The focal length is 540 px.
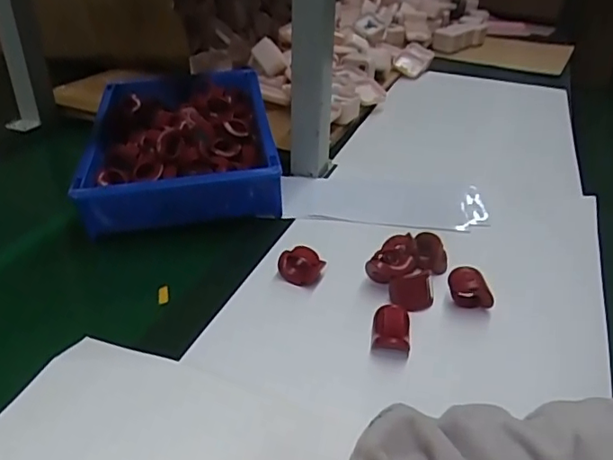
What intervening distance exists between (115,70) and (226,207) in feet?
2.05

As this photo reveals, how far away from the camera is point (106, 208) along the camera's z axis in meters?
0.55

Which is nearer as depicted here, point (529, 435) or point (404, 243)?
point (529, 435)

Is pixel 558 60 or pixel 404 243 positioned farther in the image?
pixel 558 60

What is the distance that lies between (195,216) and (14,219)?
59.3 centimetres

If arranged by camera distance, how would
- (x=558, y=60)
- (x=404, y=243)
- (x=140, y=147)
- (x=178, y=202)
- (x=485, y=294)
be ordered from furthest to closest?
(x=558, y=60) → (x=140, y=147) → (x=178, y=202) → (x=404, y=243) → (x=485, y=294)

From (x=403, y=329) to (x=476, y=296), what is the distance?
0.09 metres

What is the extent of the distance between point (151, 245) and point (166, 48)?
51.3cm

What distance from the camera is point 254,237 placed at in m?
0.61

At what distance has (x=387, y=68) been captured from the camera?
1.00 m

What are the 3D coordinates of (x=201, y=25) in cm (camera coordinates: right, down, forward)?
(-19.6, -38.2, 101.1)

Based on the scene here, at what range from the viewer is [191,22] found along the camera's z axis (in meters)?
1.02

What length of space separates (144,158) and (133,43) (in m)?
0.49

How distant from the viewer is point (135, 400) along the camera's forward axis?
0.42 metres

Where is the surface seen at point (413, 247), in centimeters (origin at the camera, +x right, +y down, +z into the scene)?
(10.0, 1.6, 50.4)

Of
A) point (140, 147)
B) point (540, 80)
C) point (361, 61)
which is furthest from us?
point (540, 80)

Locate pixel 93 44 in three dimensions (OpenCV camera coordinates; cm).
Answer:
(-41.1, -35.7, 104.1)

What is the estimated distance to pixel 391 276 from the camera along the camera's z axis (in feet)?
1.56

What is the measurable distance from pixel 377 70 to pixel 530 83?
0.32m

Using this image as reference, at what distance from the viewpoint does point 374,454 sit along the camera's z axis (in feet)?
0.91

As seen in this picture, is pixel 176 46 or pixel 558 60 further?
pixel 558 60

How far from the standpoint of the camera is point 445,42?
46.35 inches

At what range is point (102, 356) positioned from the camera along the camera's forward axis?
41.5cm
